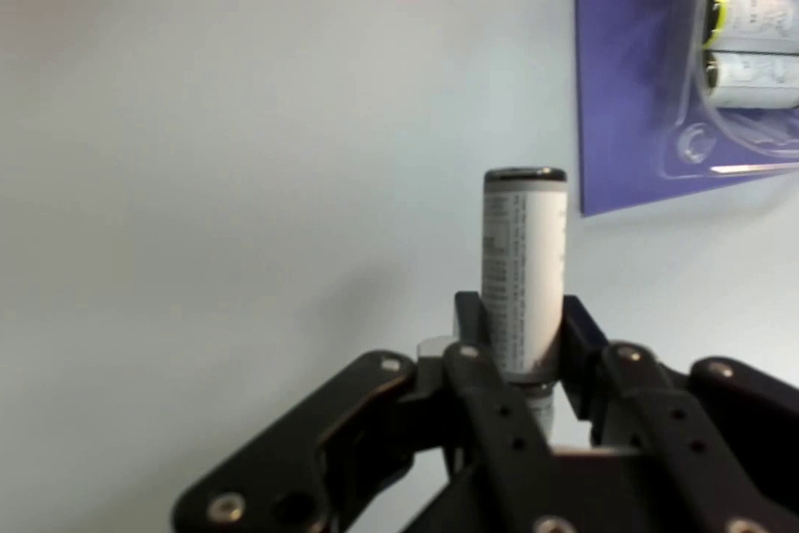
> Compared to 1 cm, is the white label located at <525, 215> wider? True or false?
True.
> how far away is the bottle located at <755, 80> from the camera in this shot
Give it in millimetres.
224 mm.
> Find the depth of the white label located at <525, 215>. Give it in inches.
5.8 in.
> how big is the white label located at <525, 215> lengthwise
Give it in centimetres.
5.4 cm.
